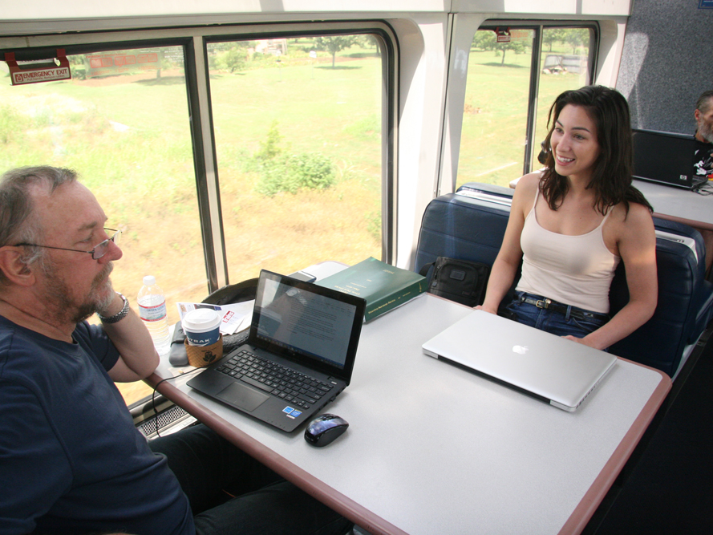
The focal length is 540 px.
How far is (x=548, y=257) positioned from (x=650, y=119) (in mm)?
3539

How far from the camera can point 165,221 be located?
7.09 feet

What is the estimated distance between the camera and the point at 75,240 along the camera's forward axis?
1148 mm

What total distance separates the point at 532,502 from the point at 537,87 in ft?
12.4

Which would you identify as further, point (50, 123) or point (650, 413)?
point (50, 123)

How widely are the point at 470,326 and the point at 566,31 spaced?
3.68m

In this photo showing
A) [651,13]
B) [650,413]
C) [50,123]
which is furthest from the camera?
[651,13]

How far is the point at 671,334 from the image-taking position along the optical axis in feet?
5.98

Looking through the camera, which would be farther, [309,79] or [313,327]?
[309,79]

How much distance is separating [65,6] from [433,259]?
1.60 m

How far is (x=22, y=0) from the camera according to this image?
134cm

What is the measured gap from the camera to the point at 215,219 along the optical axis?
223 centimetres

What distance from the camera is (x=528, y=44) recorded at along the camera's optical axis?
3.95 m

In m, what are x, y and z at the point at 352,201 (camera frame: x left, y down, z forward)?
(0.02, -0.39, 3.24)

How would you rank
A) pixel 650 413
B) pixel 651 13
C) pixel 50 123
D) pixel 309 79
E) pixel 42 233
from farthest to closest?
pixel 651 13, pixel 309 79, pixel 50 123, pixel 650 413, pixel 42 233

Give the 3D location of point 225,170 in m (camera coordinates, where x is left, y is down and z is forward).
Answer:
(0.55, -0.41, 2.27)

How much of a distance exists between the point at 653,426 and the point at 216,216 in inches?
79.2

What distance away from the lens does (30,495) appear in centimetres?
91

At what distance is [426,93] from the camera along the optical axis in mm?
2777

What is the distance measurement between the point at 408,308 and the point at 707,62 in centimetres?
393

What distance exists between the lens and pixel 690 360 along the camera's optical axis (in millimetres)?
2674

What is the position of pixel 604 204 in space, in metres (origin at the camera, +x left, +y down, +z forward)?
(-0.81, -0.21, 1.77)

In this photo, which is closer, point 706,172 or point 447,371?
point 447,371
